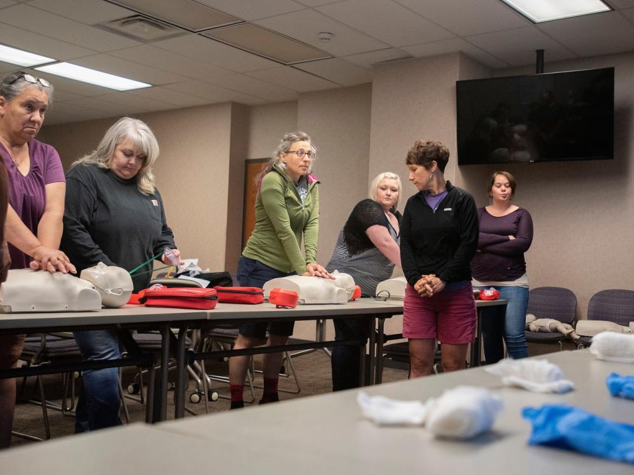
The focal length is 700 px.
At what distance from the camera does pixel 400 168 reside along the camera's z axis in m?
6.28

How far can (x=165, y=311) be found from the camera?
2348 mm

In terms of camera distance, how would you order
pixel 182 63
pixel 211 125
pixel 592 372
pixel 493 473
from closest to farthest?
pixel 493 473
pixel 592 372
pixel 182 63
pixel 211 125

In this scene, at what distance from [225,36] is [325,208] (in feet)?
7.60

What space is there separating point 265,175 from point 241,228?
489cm

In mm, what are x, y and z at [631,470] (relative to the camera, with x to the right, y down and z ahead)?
(319, 236, 721)

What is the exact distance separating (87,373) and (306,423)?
185 cm

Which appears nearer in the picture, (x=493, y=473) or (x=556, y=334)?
(x=493, y=473)

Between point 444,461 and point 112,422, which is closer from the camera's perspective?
point 444,461

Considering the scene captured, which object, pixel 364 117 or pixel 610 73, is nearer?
pixel 610 73

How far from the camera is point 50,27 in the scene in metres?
5.70

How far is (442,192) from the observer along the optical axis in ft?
10.5

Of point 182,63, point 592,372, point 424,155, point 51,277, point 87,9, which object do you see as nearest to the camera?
point 592,372

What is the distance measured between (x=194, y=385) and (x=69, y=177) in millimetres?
2780

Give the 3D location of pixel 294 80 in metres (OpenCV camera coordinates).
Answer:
(-0.23, -1.61, 7.22)

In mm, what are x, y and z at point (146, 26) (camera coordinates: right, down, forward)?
(-1371, -1695, 5623)

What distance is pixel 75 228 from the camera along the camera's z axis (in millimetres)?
2530

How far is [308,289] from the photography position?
3085mm

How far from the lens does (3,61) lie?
22.3 feet

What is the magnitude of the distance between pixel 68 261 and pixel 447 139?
4.42 metres

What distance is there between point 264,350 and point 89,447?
234cm

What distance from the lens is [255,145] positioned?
8.33 meters

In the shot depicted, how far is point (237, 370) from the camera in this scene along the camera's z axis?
3487mm
